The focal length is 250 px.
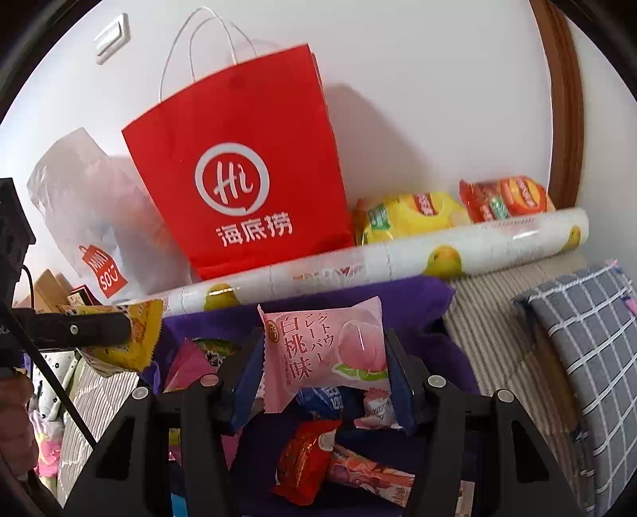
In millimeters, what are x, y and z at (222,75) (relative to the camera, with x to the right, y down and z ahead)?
(-94, -182, 159)

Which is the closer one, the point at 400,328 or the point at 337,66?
the point at 400,328

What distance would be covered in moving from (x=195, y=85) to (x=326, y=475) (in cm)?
34.7

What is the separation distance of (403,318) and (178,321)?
0.871 ft

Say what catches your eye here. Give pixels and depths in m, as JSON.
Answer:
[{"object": "pink peach-flavour packet", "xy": [327, 350], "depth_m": 0.116}]

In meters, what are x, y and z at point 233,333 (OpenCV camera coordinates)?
(-0.102, 0.071, 0.260)

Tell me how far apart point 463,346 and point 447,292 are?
0.200 feet

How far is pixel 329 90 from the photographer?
27.9 centimetres

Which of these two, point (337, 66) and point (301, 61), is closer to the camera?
point (301, 61)

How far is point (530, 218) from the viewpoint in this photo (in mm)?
230

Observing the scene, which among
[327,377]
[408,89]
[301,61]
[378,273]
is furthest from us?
[408,89]

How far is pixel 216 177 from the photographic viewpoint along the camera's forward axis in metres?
0.228

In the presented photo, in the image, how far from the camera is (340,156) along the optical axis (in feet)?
1.123

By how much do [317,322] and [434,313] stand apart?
0.410 ft

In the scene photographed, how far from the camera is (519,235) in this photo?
0.740ft

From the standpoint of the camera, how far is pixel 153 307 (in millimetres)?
144

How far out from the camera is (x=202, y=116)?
18.3 cm

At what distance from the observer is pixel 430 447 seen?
0.047 metres
